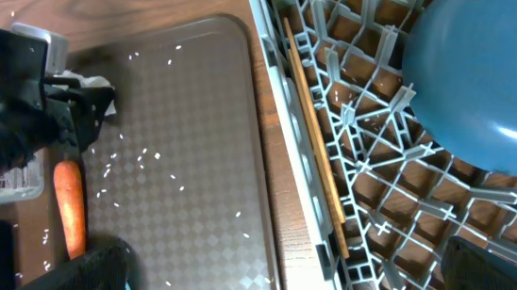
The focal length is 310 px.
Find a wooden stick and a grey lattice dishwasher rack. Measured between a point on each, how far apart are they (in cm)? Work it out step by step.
Wooden stick: at (337, 211), depth ≈ 32.1 cm
Grey lattice dishwasher rack: at (382, 150), depth ≈ 33.4 cm
Difference in the image plane ≈ 8.3 cm
Depth difference = 33.4 - 32.1 = 1.3 cm
Straight-line distance = √(difference in the image plane² + depth difference²) = √(8.3² + 1.3²) = 8.4 cm
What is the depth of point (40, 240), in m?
0.420
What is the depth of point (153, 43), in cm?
40.9
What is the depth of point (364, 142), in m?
0.338
